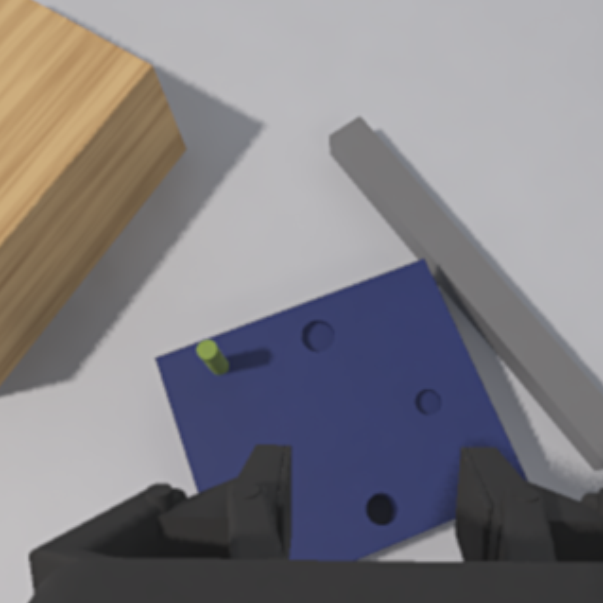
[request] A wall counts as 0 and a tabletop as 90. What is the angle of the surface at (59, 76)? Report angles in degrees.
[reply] roughly 90°
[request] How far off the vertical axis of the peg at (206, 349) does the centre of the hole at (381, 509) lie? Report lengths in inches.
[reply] roughly 3.0in
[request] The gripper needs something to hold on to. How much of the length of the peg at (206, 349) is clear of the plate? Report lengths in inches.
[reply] roughly 0.9in
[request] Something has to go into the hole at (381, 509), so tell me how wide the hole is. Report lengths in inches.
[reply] roughly 0.4in
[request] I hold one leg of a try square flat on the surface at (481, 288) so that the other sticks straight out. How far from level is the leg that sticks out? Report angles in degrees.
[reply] roughly 90°
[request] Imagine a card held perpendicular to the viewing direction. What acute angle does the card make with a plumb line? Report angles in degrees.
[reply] roughly 70°
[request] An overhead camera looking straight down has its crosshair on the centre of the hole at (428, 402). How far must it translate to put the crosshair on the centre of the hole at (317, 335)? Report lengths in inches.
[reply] roughly 1.8in
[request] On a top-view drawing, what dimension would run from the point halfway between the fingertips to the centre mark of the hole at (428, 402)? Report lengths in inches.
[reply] roughly 1.6in
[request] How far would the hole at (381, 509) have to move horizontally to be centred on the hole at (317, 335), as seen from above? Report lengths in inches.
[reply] roughly 2.5in
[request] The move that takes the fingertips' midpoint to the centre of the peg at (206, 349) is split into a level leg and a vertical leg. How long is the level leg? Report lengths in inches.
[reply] roughly 2.7in
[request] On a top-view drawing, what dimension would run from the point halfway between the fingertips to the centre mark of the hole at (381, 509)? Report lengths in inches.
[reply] roughly 0.3in
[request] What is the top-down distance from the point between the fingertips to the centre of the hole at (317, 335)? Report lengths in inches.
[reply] roughly 2.4in
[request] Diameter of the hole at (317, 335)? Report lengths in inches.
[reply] roughly 0.5in
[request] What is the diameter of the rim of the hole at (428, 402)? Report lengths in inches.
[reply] roughly 0.4in
